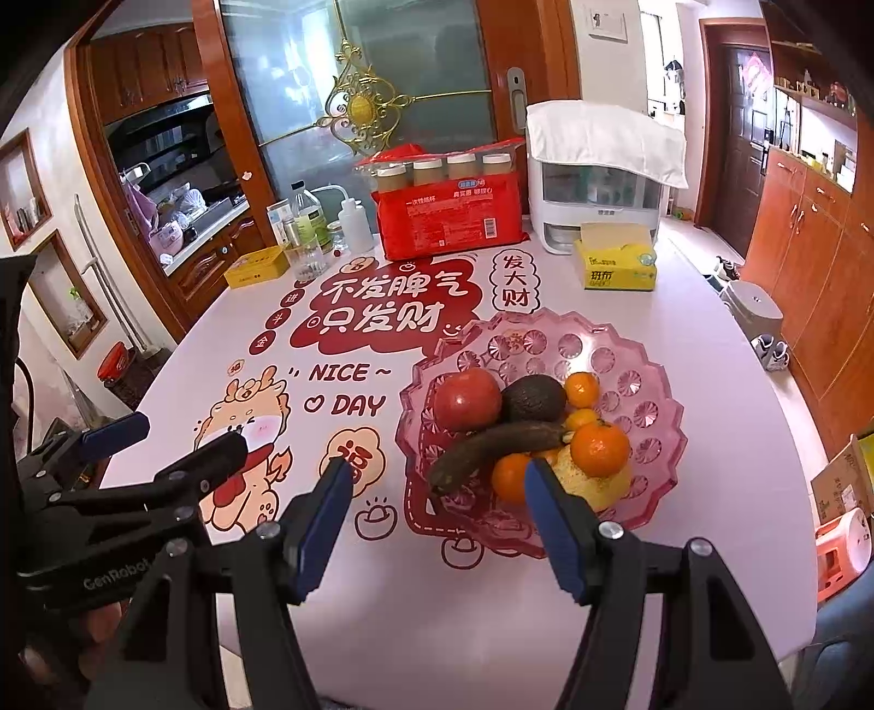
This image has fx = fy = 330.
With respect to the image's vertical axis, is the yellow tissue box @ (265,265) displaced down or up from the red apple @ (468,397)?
Up.
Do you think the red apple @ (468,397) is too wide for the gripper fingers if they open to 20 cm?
No.
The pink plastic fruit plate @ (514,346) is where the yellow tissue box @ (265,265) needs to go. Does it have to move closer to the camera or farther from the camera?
Closer.
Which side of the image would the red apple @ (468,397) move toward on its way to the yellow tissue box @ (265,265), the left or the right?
Left.
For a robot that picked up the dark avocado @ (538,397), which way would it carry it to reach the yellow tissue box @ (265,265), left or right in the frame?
Left.
